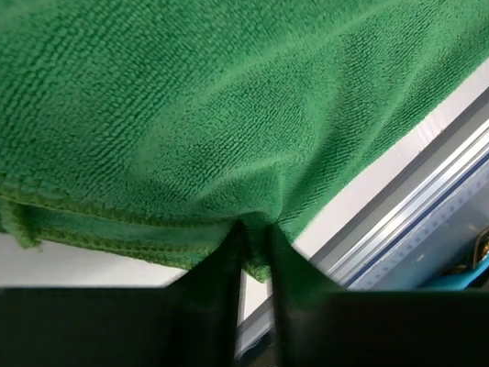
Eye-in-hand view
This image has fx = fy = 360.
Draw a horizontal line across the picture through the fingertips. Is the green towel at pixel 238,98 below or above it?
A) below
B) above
B) above
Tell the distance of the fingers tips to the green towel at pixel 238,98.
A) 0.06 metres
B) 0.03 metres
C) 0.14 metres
A) 0.06 metres
